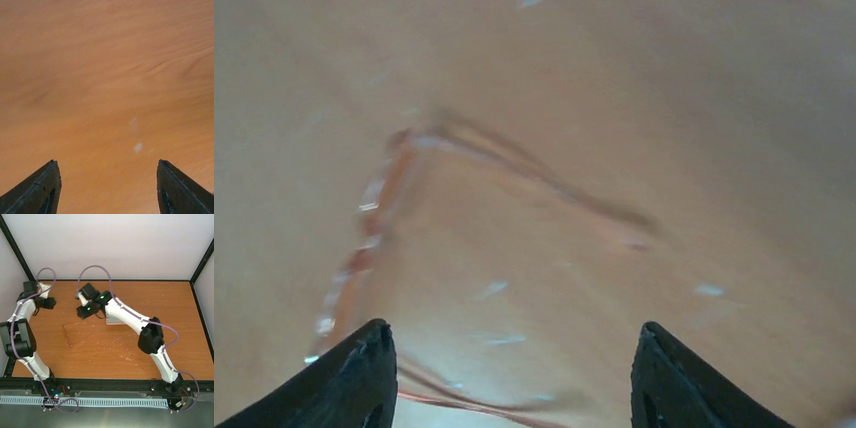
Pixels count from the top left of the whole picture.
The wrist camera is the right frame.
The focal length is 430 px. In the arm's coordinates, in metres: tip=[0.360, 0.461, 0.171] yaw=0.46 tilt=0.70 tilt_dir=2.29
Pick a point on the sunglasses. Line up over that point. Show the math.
Sunglasses: pixel (367, 217)
Going straight down, the gripper lands at: (574, 296)
Offset right in the picture ≈ -0.133 m
Offset up in the picture ≈ 0.050 m
Picture right, in the arm's axes = (cos(yaw), sin(yaw)) = (cos(0.46), sin(0.46)) = (0.896, 0.444)
Picture up, in the arm's axes = (-sin(yaw), cos(yaw)) = (-0.444, 0.896)
Move = offset right * picture right + offset up * picture up = -0.133 * (0.896, 0.444) + 0.050 * (-0.444, 0.896) = (-0.141, -0.014) m
Goal = tip + move = (0.360, 0.461) + (-0.141, -0.014) = (0.219, 0.447) m
Distance to move = sqrt((-0.141)^2 + (-0.014)^2) = 0.142 m
Lined up before moving (within 0.02 m)? 0.142 >= 0.02, so no
